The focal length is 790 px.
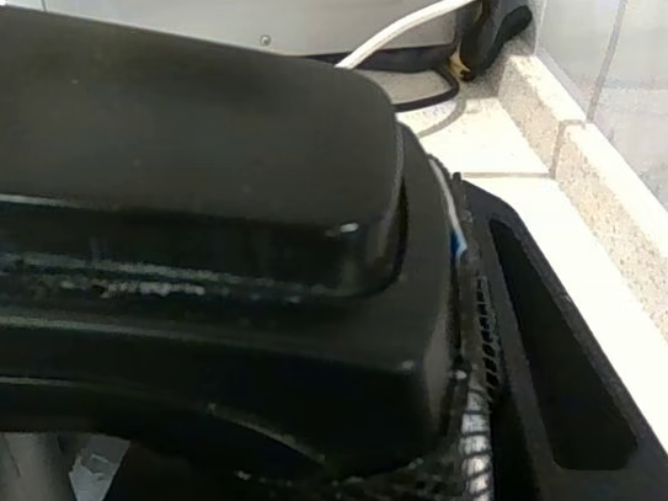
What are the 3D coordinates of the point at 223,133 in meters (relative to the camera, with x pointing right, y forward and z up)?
(-0.009, 0.067, 0.010)

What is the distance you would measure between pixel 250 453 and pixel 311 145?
0.085ft

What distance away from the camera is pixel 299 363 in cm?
5.7

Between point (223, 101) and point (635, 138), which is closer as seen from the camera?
point (223, 101)

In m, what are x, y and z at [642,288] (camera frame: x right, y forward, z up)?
(0.174, 0.455, -0.022)

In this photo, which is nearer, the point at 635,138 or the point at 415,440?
the point at 415,440

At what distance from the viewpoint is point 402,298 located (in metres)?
0.06

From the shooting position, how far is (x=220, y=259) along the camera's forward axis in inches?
2.31

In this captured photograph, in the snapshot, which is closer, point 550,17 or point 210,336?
point 210,336

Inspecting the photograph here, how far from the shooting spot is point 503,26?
0.60m

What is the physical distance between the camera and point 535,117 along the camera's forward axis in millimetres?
572

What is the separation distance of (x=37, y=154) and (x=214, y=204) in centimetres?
1.4

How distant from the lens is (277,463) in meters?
0.06

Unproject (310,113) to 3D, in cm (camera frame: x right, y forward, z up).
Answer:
(-0.2, 7.3, 1.2)

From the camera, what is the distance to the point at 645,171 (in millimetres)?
466

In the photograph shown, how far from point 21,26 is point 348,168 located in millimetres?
36

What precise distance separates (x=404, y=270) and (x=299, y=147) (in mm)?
14

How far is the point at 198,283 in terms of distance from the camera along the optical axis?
5.9 centimetres

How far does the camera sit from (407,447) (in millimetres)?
62
